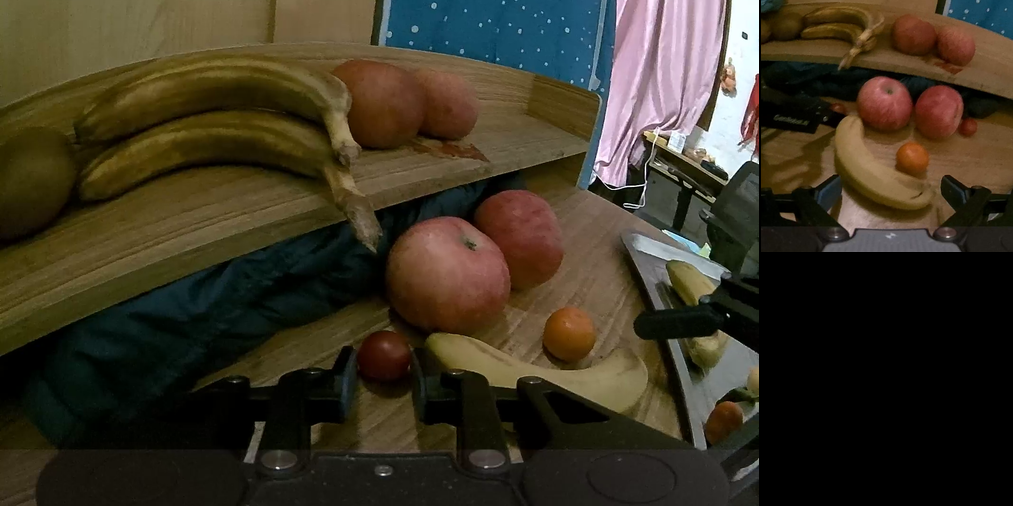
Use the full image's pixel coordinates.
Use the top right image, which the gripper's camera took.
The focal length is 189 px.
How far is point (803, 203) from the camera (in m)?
0.074
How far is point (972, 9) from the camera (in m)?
0.269
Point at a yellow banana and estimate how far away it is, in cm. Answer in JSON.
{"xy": [874, 172], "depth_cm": 14.9}
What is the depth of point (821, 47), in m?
0.251
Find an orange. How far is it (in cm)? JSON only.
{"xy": [912, 158], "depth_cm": 17.7}
